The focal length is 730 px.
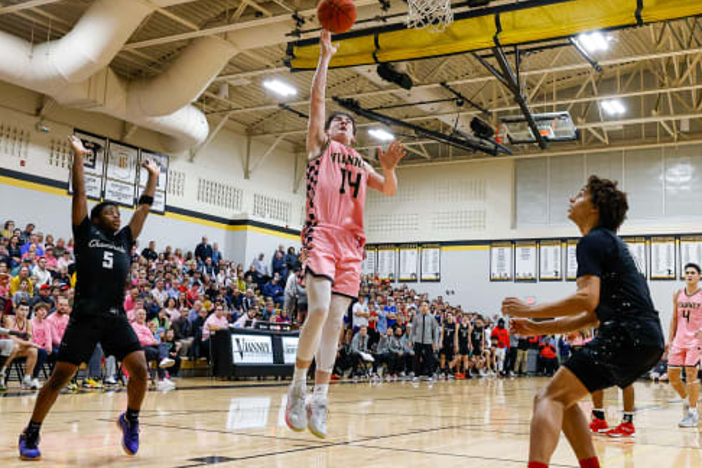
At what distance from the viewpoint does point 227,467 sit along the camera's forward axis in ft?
14.1

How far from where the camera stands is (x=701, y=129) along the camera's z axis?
24.2 metres

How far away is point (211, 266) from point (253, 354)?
7334mm

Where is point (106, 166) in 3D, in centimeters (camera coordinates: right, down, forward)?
(-680, -187, 2069)

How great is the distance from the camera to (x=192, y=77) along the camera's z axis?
56.8ft

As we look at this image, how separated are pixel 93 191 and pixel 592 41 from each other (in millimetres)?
13478

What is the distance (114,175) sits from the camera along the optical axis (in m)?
21.0

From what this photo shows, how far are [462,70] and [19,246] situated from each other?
12.8 m

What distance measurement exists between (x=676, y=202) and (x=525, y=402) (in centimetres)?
1620

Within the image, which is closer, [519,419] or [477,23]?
[519,419]

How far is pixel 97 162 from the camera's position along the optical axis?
2045 centimetres

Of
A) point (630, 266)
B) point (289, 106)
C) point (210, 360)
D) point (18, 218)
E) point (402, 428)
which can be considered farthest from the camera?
point (289, 106)

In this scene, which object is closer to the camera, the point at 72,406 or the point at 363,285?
the point at 72,406

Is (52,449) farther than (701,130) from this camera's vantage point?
No

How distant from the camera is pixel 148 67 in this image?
20055 millimetres

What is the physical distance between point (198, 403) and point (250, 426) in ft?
8.16

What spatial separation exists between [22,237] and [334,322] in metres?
13.6

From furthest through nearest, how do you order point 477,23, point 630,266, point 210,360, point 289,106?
point 289,106 → point 210,360 → point 477,23 → point 630,266

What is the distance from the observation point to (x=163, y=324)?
1408cm

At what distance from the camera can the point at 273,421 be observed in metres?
7.06

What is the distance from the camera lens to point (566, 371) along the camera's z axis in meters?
3.44

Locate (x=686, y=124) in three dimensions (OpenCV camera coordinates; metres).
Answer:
(10.78, -3.50, 23.23)

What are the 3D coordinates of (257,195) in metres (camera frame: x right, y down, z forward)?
(-3.30, -1.36, 26.20)
